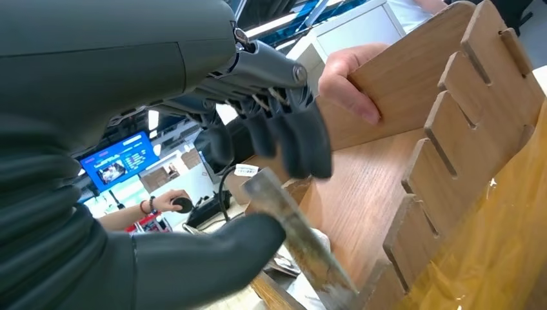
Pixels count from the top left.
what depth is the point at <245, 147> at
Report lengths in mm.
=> approximately 784 millimetres
